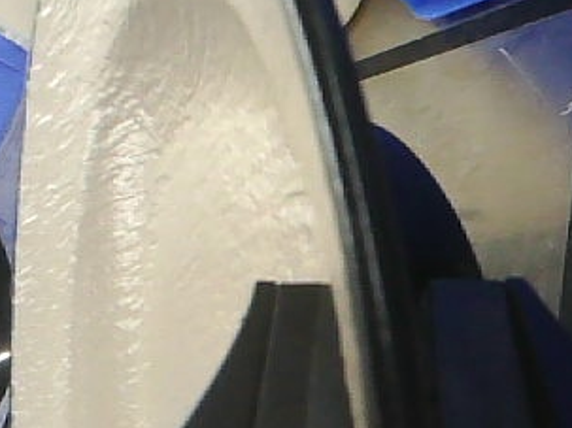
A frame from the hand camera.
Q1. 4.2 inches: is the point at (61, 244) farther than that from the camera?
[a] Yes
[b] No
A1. [a]

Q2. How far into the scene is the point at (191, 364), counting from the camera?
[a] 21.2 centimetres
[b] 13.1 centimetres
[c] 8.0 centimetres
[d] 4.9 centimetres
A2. [a]

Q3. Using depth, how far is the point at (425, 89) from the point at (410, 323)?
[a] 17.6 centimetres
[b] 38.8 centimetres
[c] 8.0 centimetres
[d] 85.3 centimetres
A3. [b]

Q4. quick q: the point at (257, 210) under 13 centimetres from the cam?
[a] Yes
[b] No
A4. [b]

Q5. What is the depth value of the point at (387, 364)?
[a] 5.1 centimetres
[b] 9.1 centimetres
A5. [b]

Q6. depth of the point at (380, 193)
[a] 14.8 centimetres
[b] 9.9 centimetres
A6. [b]

